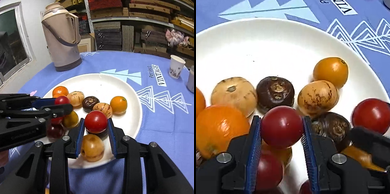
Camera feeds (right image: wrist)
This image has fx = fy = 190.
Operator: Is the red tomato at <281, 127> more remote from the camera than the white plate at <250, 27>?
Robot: no
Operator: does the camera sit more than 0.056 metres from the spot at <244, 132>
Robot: yes
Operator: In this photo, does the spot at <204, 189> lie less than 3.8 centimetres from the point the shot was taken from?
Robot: no
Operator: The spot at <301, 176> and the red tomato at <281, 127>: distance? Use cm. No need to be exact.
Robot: 9 centimetres
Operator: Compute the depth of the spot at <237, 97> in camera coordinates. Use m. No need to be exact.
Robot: 0.16 metres
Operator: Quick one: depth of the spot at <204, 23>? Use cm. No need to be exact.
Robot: 27 centimetres
